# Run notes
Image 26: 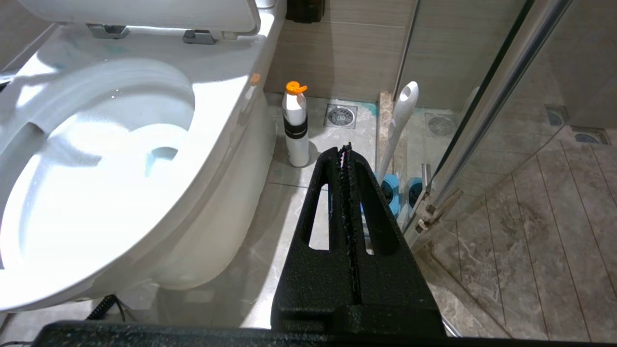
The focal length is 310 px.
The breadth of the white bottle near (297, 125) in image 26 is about 5.8 centimetres.
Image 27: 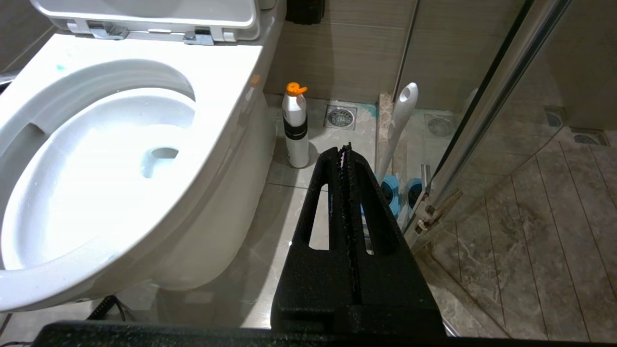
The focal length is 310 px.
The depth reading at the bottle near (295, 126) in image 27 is 73.6 centimetres.
